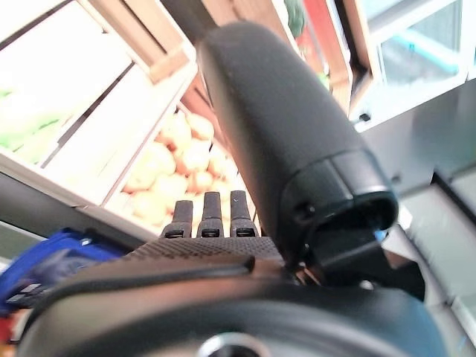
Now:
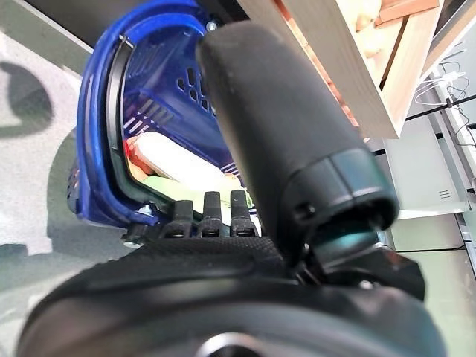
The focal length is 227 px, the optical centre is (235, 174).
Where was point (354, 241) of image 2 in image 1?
moved
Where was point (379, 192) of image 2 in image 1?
on the gripper
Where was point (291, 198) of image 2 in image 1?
on the gripper
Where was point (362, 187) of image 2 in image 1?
on the gripper
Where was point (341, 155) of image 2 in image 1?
on the gripper
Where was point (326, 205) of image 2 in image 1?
on the gripper
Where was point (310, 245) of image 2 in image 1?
on the gripper
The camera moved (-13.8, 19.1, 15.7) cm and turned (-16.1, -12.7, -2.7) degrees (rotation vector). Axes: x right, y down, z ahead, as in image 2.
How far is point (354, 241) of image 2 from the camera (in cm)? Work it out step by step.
Match in image 1: it moved, so can't triangulate
Depth ~ 5.2 cm
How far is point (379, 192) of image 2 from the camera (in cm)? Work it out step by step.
Match in image 1: it moves with the camera, so can't triangulate
Depth ~ 4.6 cm
